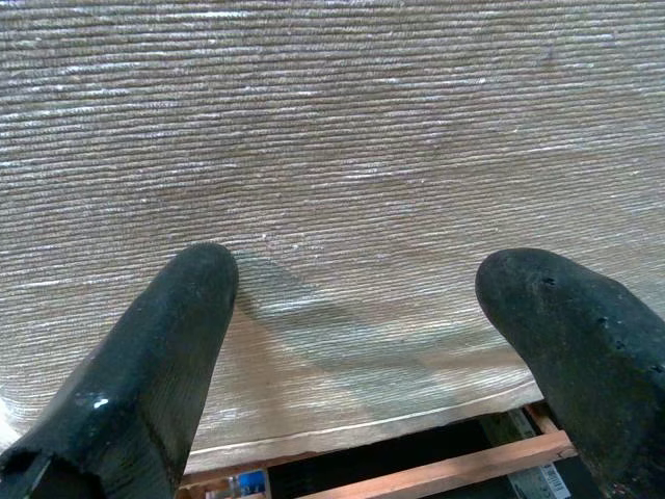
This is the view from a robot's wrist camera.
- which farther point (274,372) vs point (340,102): Point (274,372)
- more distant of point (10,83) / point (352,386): Point (352,386)
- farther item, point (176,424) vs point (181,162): Point (181,162)
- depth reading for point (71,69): 3.0 inches
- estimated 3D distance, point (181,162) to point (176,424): 2.1 inches
